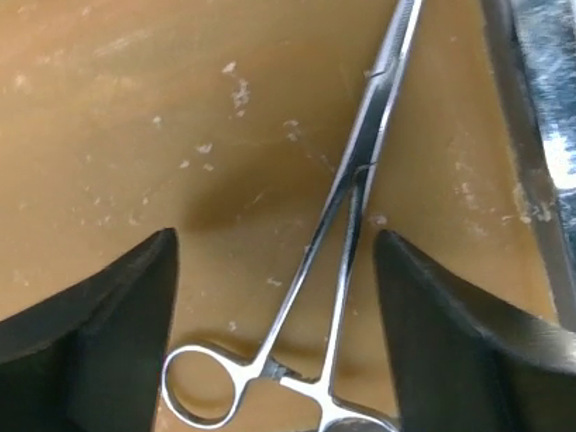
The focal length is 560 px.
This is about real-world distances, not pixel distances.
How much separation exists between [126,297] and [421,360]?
2.14 inches

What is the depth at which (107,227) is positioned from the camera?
6.29 inches

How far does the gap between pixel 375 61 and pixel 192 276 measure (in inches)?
3.16

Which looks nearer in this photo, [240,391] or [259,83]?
[259,83]

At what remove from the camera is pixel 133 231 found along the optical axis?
16.0 cm

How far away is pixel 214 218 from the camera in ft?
0.510

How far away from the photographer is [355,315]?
0.163 m

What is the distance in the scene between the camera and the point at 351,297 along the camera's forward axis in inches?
6.34

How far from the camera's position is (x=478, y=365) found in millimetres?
74

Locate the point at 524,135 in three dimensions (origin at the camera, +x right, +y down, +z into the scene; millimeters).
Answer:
(58, -20, 136)

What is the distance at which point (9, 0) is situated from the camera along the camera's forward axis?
0.135 meters

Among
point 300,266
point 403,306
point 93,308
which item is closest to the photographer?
point 93,308

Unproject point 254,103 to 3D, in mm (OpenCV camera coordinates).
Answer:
(-9, -29, 141)

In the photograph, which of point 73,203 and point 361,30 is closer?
point 361,30

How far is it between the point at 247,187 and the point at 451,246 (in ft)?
0.190

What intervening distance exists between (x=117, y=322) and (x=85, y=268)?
0.078m

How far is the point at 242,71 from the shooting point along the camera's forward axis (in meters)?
0.138

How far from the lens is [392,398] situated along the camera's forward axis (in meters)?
0.174

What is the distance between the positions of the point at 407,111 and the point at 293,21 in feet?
0.118

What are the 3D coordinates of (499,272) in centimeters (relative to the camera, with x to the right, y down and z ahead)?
(5.8, 1.5, 15.4)

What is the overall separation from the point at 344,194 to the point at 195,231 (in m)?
0.044

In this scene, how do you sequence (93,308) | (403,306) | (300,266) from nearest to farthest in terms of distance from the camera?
(93,308) → (403,306) → (300,266)

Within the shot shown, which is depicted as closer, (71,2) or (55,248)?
(71,2)
